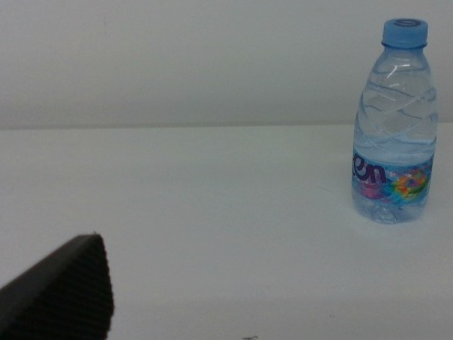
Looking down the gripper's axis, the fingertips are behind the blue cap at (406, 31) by 26 cm.
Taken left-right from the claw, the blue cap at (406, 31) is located 9 cm right.
